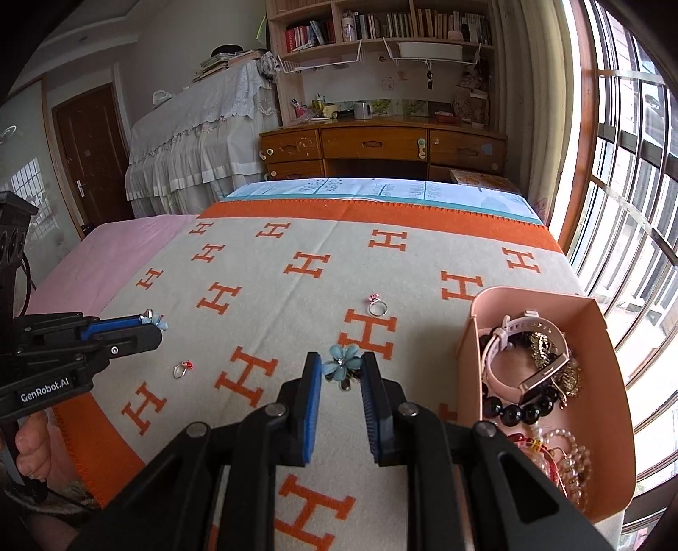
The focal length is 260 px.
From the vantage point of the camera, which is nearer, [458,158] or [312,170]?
[458,158]

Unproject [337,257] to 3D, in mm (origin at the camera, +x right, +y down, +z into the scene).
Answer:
(-3, -39, 300)

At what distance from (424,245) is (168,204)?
1862 millimetres

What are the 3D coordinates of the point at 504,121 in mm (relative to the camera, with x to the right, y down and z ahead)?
(738, -761, 794)

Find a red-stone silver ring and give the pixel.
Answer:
(182,368)

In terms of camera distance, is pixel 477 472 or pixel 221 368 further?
pixel 221 368

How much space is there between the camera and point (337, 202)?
42.3 centimetres

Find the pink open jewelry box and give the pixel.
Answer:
(601, 321)

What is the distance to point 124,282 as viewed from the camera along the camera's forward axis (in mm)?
572

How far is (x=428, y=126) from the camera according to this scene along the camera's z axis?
2.838ft

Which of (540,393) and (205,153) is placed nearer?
(540,393)

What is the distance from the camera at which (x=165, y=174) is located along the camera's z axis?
4.455 ft

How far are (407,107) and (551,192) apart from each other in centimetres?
114.0

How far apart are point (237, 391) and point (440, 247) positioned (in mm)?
269

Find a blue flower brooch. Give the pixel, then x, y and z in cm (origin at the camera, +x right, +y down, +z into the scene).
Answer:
[341,360], at (0.1, 3.2, 11.8)

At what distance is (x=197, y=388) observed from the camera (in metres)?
0.186

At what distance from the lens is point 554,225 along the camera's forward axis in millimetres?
529

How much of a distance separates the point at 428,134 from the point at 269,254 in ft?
3.105

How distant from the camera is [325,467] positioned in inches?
5.37

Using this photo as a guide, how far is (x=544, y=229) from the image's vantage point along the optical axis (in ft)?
1.031
